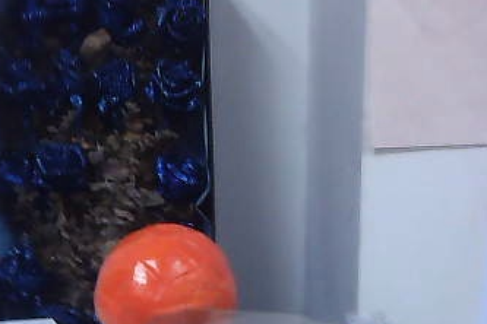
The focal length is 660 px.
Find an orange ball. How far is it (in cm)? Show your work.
Position in the image: (167, 286)
Endpoints: (94, 302), (224, 254)
Size in the image = √((224 - 94)² + (302 - 254)²) = 139 px
Actual size ≈ 7.5 cm
Distance = focal length · actual size / size in the image = 660 · 7.5 / 139 = 35.6 cm
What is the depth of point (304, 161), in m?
0.726
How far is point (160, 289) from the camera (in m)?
0.334
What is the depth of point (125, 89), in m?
0.626
